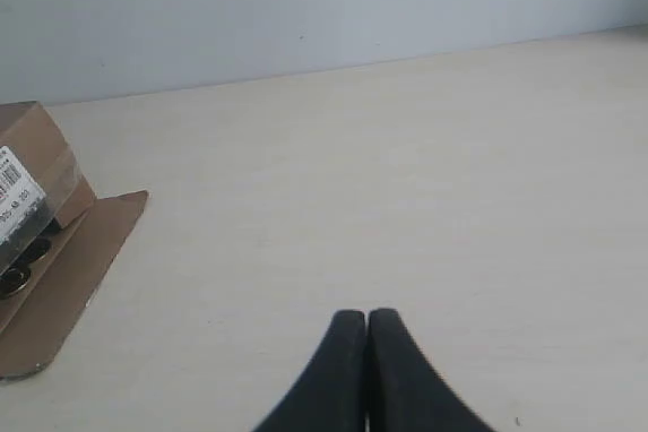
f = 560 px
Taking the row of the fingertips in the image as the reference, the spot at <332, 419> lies below it.
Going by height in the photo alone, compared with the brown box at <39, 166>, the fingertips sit lower.
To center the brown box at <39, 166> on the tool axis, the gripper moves 234 millimeters to the left and 53 millimeters down.
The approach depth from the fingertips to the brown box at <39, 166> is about 295 millimeters.
